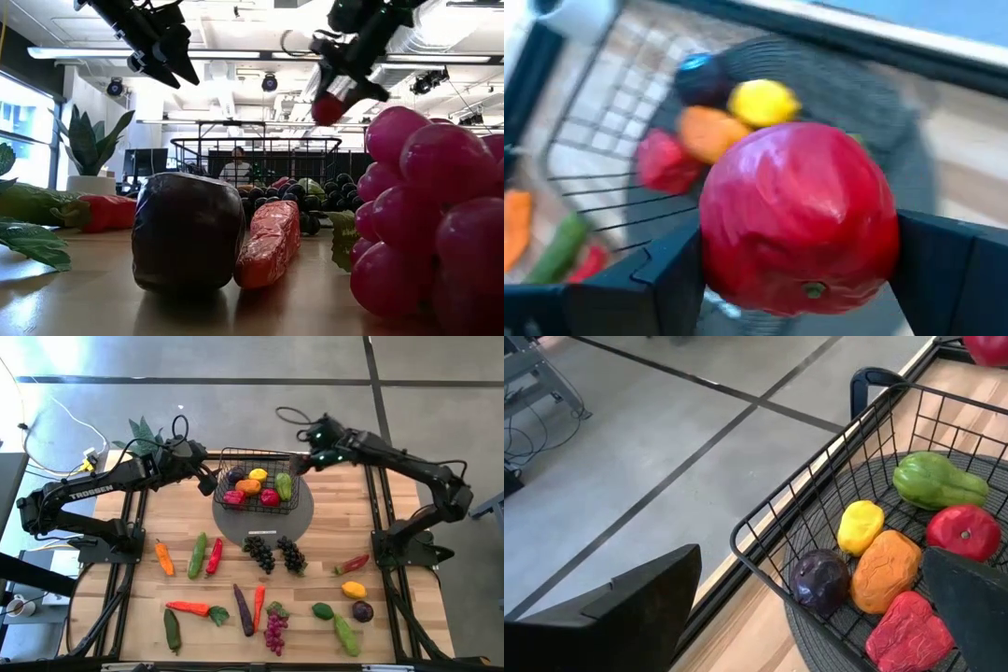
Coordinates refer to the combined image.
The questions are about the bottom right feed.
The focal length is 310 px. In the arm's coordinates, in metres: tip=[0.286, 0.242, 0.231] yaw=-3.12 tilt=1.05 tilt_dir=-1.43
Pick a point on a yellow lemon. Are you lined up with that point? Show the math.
Yellow lemon: at (861, 524)
Going straight down, the gripper lands at: (844, 651)
Gap right in the picture ≈ 0.029 m
Gap up in the picture ≈ 0.148 m
Picture right, in the arm's axes = (cos(yaw), sin(yaw)) = (cos(-3.12), sin(-3.12)) = (-1.000, -0.022)
Picture up, in the arm's axes = (-sin(yaw), cos(yaw)) = (0.022, -1.000)
Move = gap right · picture right + gap up · picture up = 0.029 · (-1.000, -0.022) + 0.148 · (0.022, -1.000) = (-0.026, -0.149) m
Goal = tip + move = (0.286, 0.242) + (-0.026, -0.149) = (0.260, 0.093) m
Length of the move = √((-0.026)² + (-0.149)²) = 0.151 m
Lined up (within 0.02 m)? 0.151 ≥ 0.02, so no
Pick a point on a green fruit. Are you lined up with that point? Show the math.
Green fruit: at (937, 482)
Going straight down, the gripper lands at: (844, 651)
Gap right in the picture ≈ 0.121 m
Gap up in the picture ≈ 0.183 m
Picture right, in the arm's axes = (cos(yaw), sin(yaw)) = (cos(-3.12), sin(-3.12)) = (-1.000, -0.022)
Picture up, in the arm's axes = (-sin(yaw), cos(yaw)) = (0.022, -1.000)
Move = gap right · picture right + gap up · picture up = 0.121 · (-1.000, -0.022) + 0.183 · (0.022, -1.000) = (-0.117, -0.186) m
Goal = tip + move = (0.286, 0.242) + (-0.117, -0.186) = (0.169, 0.056) m
Length of the move = √((-0.117)² + (-0.186)²) = 0.220 m
Lined up (within 0.02 m)? 0.220 ≥ 0.02, so no
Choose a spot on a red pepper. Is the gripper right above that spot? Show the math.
Red pepper: at (908, 632)
Going straight down, the gripper lands at: (844, 651)
Gap right in the picture ≈ 0.053 m
Gap up in the picture ≈ 0.027 m
Picture right, in the arm's axes = (cos(yaw), sin(yaw)) = (cos(-3.12), sin(-3.12)) = (-1.000, -0.022)
Picture up, in the arm's axes = (-sin(yaw), cos(yaw)) = (0.022, -1.000)
Move = gap right · picture right + gap up · picture up = 0.053 · (-1.000, -0.022) + 0.027 · (0.022, -1.000) = (-0.052, -0.028) m
Goal = tip + move = (0.286, 0.242) + (-0.052, -0.028) = (0.234, 0.214) m
Length of the move = √((-0.052)² + (-0.028)²) = 0.059 m
Lined up (within 0.02 m)? 0.059 ≥ 0.02, so no
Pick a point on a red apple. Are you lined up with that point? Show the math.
Red apple: at (963, 532)
Going straight down, the gripper lands at: (844, 651)
Gap right in the picture ≈ 0.127 m
Gap up in the picture ≈ 0.117 m
Picture right, in the arm's axes = (cos(yaw), sin(yaw)) = (cos(-3.12), sin(-3.12)) = (-1.000, -0.022)
Picture up, in the arm's axes = (-sin(yaw), cos(yaw)) = (0.022, -1.000)
Move = gap right · picture right + gap up · picture up = 0.127 · (-1.000, -0.022) + 0.117 · (0.022, -1.000) = (-0.124, -0.120) m
Goal = tip + move = (0.286, 0.242) + (-0.124, -0.120) = (0.162, 0.122) m
Length of the move = √((-0.124)² + (-0.120)²) = 0.173 m
Lined up (within 0.02 m)? 0.173 ≥ 0.02, so no
